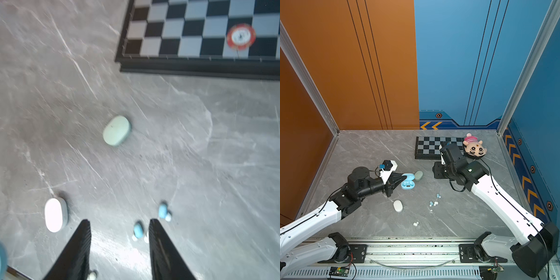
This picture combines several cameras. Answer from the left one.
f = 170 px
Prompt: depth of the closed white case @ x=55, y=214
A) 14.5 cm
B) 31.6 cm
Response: B

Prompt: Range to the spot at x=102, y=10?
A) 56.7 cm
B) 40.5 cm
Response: B

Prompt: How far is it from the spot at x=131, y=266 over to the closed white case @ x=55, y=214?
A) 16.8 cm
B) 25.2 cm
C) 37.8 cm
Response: A

